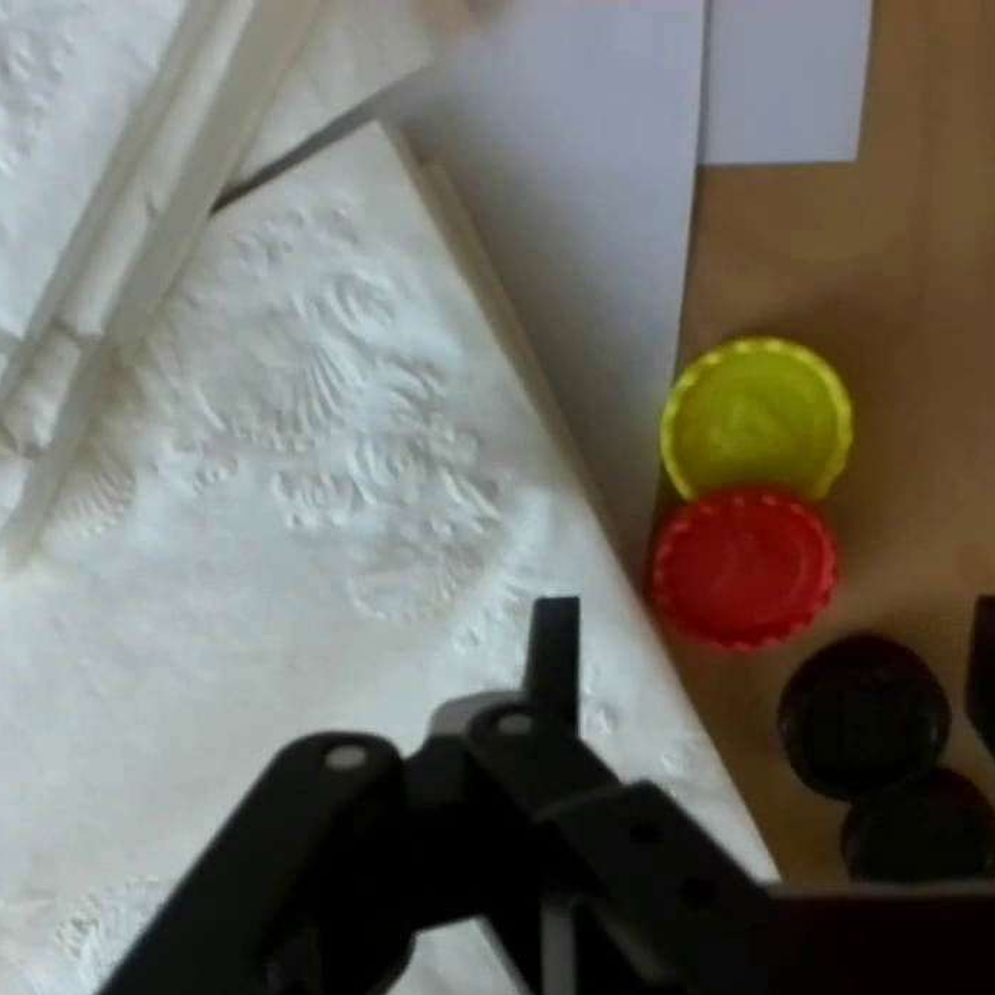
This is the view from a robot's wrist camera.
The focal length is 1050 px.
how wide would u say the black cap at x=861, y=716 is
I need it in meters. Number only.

0.030

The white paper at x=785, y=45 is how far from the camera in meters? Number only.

0.159

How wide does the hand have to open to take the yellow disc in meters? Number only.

0.031

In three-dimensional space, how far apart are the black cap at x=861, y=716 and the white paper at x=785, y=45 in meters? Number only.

0.114

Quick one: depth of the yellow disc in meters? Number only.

0.175

